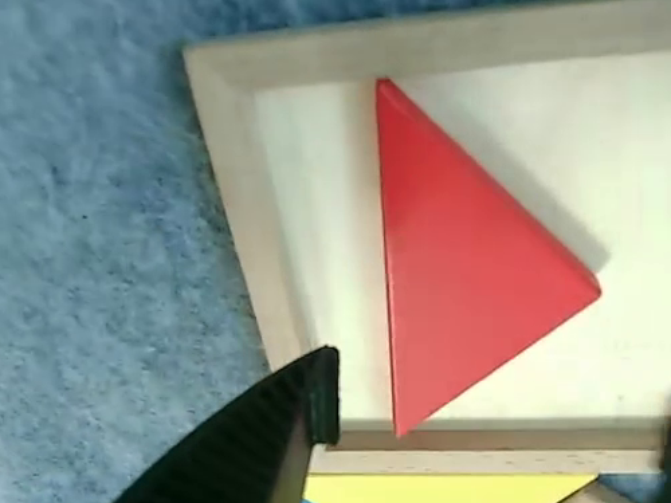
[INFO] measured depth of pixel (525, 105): 122 mm
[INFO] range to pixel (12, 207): 157 mm
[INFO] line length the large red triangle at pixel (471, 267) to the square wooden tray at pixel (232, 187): 56 mm
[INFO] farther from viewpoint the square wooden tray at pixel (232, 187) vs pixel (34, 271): pixel (34, 271)
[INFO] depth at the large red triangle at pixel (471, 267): 135 mm
